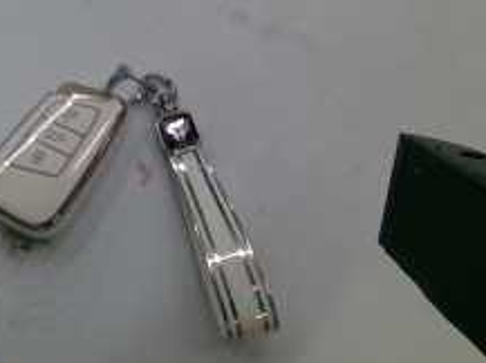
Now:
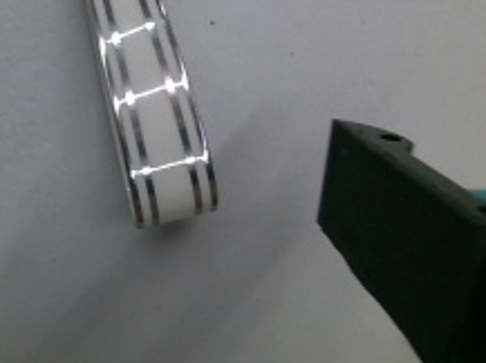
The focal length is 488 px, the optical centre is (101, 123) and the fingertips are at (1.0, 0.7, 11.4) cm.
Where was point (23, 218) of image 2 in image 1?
[147, 345]
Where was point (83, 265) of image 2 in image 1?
out of view
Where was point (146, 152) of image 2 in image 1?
[230, 289]
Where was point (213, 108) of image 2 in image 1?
[269, 269]
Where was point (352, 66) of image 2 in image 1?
[356, 237]
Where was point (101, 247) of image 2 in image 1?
out of view
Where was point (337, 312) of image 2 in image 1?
out of view
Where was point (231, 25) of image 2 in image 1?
[274, 214]
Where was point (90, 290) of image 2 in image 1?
out of view
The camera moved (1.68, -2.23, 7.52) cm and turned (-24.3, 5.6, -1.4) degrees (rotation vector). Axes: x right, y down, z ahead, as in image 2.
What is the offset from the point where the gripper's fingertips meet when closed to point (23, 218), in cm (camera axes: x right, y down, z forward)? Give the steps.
Match in image 1: (147, 345)
Lens distortion: small
With the camera's turn undone = (147, 345) rotated by (24.3, -5.6, 1.4) degrees = (94, 124)
Parallax in y = 124 - 218 = -94 px
Pixels from centre = 124 - 123 = 1 px
Depth = (focal length * move down - pixels from centre * move ahead) / parallax = (488 * (-2.23) - 1 * 7.52) / (-94) = (-1088.24 - 7.52) / (-94) = -1095.76 / (-94) = 11.7 cm
Right of the camera = (x - centre x) * depth / focal length = (23 - 101) * 11.7 / 488 = -1.9 cm
Down from the camera = (y - centre y) * depth / focal length = (218 - 123) * 11.7 / 488 = 2.3 cm
From the fingertips = (right, down, depth) - fingertips = (-1.9, 2.3, 11.7) - (1.0, 0.7, 11.4) = (-2.9, 1.6, 0.3) cm
Between the fingers? maybe
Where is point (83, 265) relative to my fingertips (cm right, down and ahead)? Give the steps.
Match in image 1: out of view, so can't triangulate
Estimated depth ~ 11.9 cm
Right of the camera = (x - centre x) * depth / focal length = (83 - 101) * 11.9 / 488 = -0.4 cm
Down from the camera = (y - centre y) * depth / focal length = (265 - 123) * 11.9 / 488 = 3.5 cm
From the fingertips = (right, down, depth) - fingertips = (-0.4, 3.5, 11.9) - (1.0, 0.7, 11.4) = (-1.4, 2.8, 0.5) cm
Between the fingers? no
